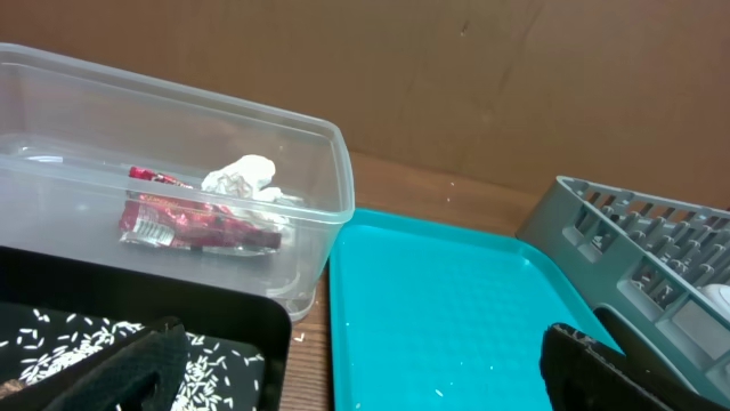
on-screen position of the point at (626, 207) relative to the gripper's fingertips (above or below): Above
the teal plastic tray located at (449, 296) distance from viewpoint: 38 centimetres
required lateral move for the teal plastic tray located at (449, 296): Right
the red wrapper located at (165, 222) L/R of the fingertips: Left
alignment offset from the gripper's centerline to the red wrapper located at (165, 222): Left by 13 centimetres and down by 4 centimetres
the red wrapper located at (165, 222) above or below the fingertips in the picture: Above
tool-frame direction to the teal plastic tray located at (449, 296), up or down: Down
